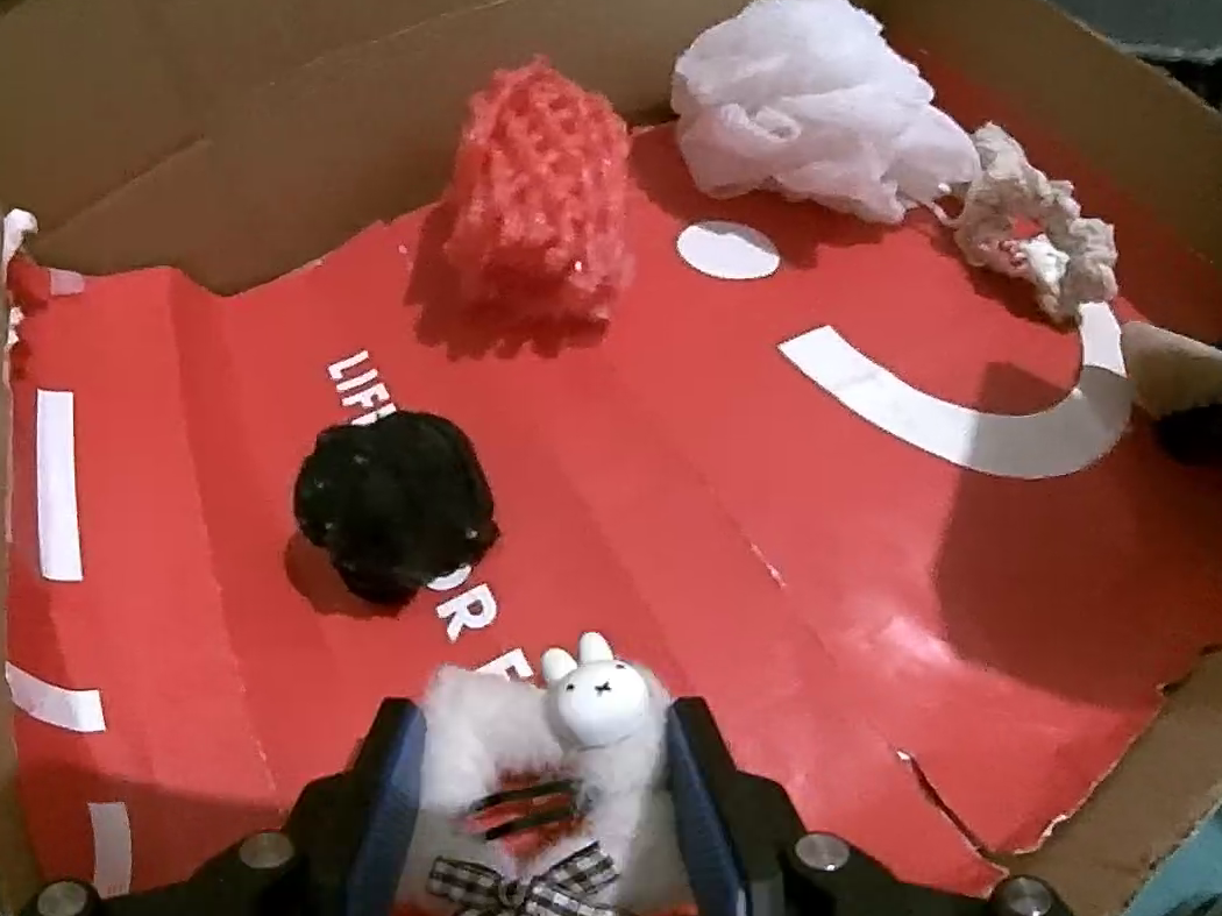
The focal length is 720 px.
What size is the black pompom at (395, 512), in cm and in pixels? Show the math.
True size ≈ 3.8 cm
Edges: (357, 420), (427, 587)
Size in pixels = sqrt((427 - 357)^2 + (587 - 420)^2) = 181 px
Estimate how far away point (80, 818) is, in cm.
10.0
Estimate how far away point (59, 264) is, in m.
0.171
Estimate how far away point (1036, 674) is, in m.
0.127
